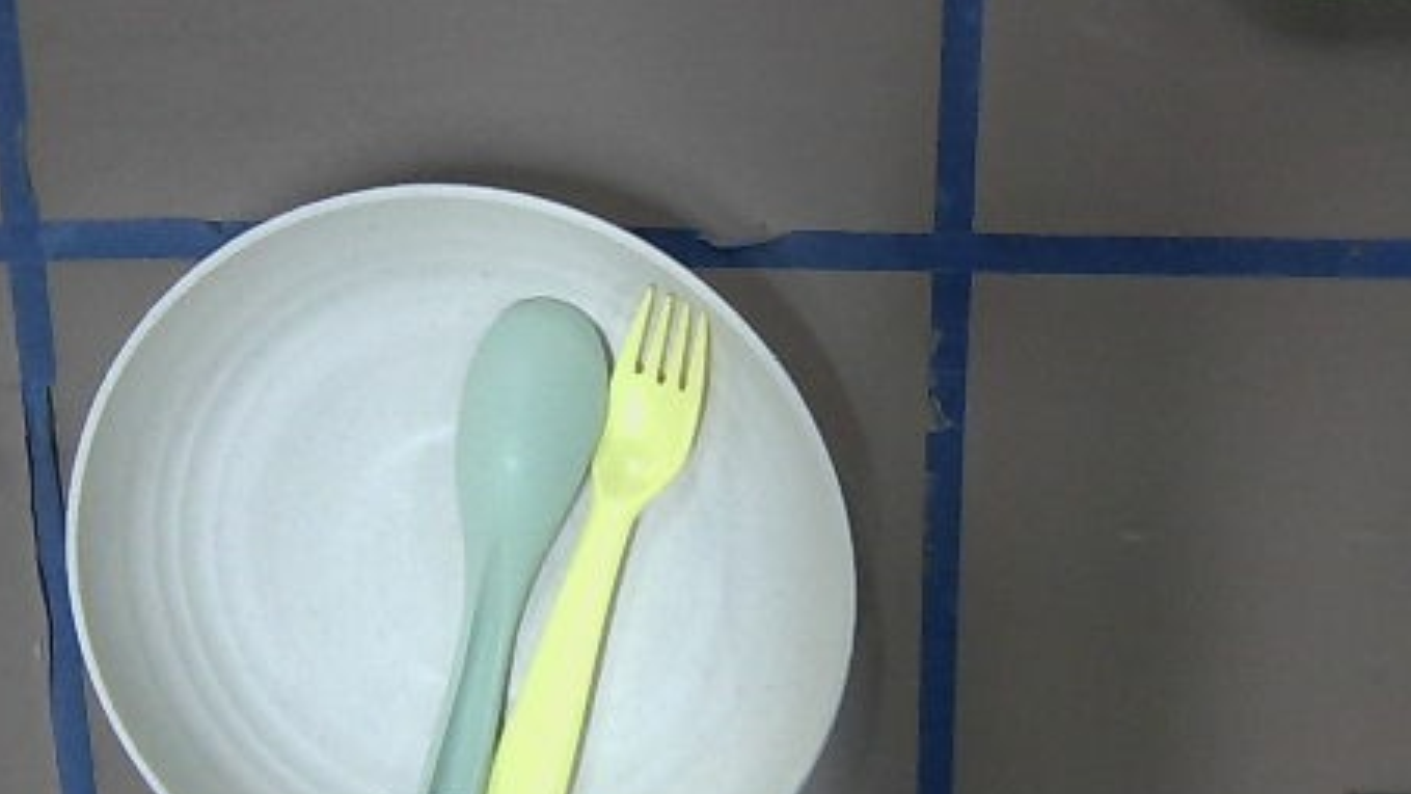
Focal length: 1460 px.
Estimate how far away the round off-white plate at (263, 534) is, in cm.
35.9
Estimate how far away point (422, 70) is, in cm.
36.1
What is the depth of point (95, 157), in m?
0.369
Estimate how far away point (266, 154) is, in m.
0.368
